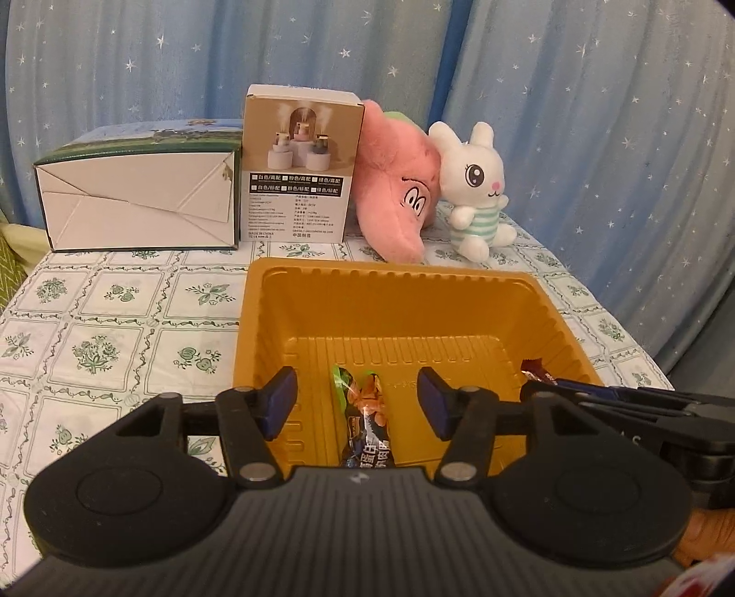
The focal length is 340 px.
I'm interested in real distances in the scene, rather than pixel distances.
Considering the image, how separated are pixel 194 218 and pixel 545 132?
0.712 metres

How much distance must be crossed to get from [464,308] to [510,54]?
0.509m

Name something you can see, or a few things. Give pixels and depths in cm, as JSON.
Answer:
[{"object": "brown product box", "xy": [299, 169], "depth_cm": 37.6}, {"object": "pink plush", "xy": [394, 193], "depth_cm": 41.8}, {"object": "white bunny plush", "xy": [477, 193], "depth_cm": 41.6}, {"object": "orange plastic tray", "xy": [391, 294], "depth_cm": 29.4}]

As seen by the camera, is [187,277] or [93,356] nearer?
[93,356]

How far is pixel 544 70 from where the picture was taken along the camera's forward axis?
0.531m

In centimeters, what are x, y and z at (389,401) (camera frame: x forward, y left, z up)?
(26.3, -2.4, -8.9)

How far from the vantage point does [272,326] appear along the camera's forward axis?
25.9cm

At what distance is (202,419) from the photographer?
86 millimetres

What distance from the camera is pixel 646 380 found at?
1.062 ft

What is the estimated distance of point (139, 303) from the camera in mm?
293

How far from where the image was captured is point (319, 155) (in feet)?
1.218

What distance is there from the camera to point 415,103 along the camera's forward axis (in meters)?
0.533

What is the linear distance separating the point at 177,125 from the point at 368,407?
449mm

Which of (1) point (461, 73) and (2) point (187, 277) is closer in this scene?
(2) point (187, 277)

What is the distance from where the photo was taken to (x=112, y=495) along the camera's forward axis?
4.3 cm

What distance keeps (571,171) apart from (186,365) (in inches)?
33.01

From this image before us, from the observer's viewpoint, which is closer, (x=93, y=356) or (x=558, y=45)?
(x=93, y=356)

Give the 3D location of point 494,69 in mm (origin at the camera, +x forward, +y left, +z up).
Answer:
(497, -248, 406)
